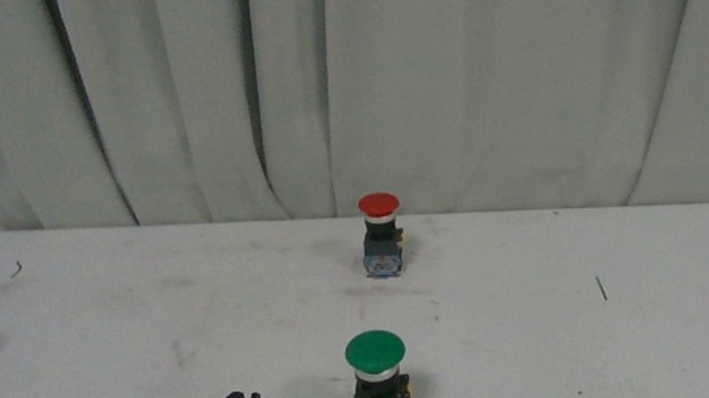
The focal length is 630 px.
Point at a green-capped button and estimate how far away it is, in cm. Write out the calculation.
Location: (375, 352)
Edges: (346, 352), (405, 352)
Size in pixels = 405 - 346 = 59 px
True size ≈ 3.7 cm
Distance = focal length · true size / size in pixels = 630 · 3.7 / 59 = 39.5 cm
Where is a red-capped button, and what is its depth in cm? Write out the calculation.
Location: (378, 206)
Edges: (359, 205), (398, 205)
Size in pixels = 398 - 359 = 39 px
True size ≈ 3.7 cm
Distance = focal length · true size / size in pixels = 630 · 3.7 / 39 = 59.8 cm
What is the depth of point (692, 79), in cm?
61.5
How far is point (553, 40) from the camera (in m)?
0.60
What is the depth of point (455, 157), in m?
0.67
